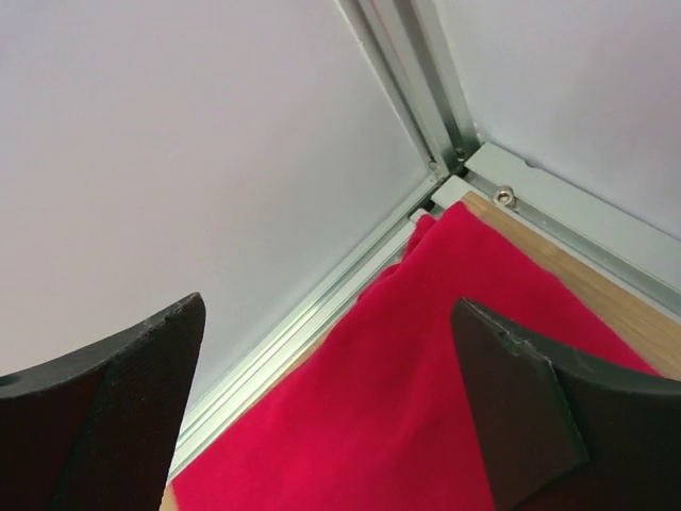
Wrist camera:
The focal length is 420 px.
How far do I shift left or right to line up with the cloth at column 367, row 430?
right: 15 mm
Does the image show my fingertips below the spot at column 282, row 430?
no
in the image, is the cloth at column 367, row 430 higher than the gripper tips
no
